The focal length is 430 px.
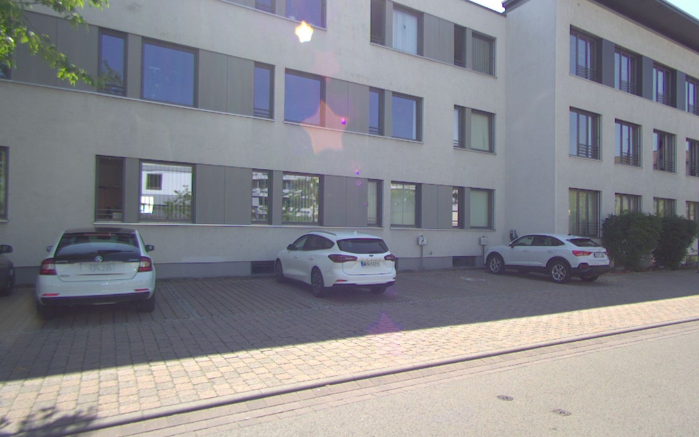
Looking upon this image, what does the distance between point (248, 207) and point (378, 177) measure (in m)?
5.06

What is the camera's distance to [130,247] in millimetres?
7387

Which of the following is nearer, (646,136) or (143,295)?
(143,295)

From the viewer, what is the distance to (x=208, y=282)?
10994 mm

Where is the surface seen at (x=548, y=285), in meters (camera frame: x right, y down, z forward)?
(5.75, 1.84, 12.08)

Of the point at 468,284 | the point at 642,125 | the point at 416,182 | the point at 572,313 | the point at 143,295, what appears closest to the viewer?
the point at 143,295

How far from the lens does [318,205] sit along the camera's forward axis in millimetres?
14925

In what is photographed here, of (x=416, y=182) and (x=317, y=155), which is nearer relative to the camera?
(x=317, y=155)

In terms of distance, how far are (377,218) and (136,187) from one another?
7.96 m

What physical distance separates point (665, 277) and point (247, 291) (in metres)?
14.5

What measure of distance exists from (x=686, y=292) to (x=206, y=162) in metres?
13.9

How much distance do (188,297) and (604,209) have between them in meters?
17.6

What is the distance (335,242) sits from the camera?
375 inches

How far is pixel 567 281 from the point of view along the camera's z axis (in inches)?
515

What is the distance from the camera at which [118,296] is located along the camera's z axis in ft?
23.4

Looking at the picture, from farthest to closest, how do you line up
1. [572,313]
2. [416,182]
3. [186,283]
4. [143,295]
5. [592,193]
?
[592,193], [416,182], [186,283], [572,313], [143,295]

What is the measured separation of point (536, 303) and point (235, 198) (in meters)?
9.01

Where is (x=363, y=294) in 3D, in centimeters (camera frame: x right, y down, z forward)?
(33, 166, 977)

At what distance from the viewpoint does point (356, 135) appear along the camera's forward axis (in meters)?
15.4

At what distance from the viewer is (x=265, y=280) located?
38.0ft

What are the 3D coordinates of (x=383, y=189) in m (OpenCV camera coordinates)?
(1.27, -1.05, 15.97)

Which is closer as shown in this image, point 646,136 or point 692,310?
point 692,310

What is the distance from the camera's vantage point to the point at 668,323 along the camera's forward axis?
7347 mm
